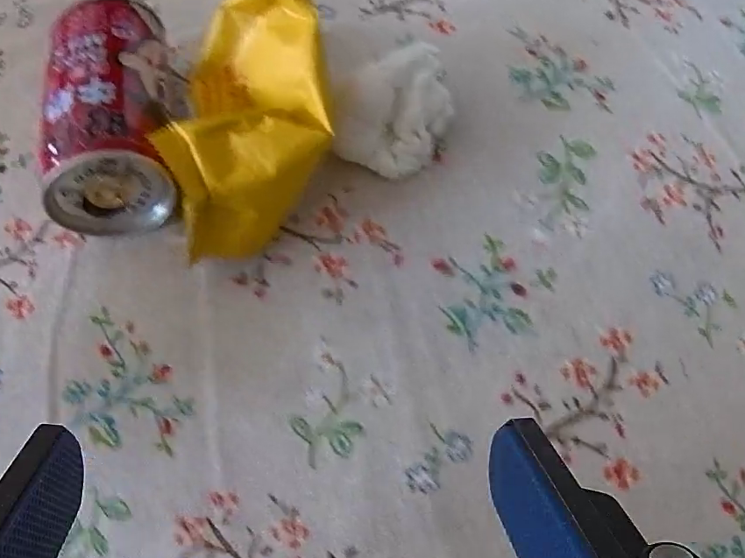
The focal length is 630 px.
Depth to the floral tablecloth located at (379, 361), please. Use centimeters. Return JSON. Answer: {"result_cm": 19.5}
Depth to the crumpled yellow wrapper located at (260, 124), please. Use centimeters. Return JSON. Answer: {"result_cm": 19.5}
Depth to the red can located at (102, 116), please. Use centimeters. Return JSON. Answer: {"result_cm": 19.7}
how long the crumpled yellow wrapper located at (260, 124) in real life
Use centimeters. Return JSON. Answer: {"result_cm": 8.9}
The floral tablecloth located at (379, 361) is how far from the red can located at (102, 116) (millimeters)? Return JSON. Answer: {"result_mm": 119}
